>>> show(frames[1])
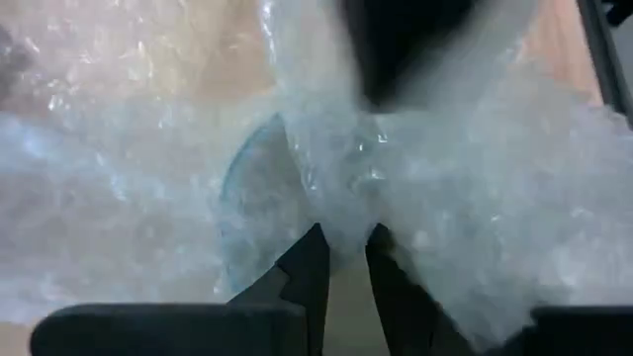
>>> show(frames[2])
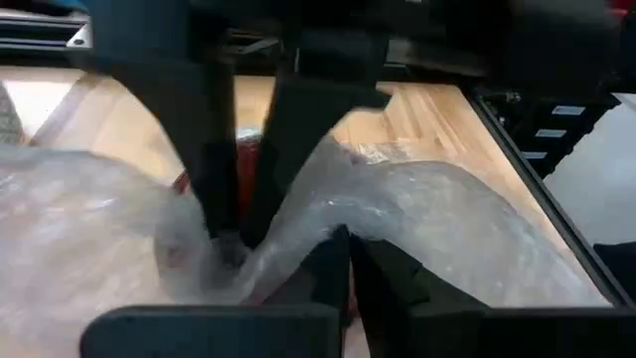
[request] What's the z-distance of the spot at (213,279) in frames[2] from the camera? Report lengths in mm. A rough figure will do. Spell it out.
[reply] one hundred twenty-one millimetres
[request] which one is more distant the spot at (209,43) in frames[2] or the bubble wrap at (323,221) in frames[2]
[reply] the bubble wrap at (323,221) in frames[2]
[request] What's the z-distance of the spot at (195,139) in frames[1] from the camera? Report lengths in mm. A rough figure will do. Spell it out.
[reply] two hundred two millimetres
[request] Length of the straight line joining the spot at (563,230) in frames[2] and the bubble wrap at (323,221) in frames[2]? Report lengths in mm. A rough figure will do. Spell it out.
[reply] two hundred forty-eight millimetres
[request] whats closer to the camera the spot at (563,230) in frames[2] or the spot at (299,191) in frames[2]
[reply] the spot at (299,191) in frames[2]
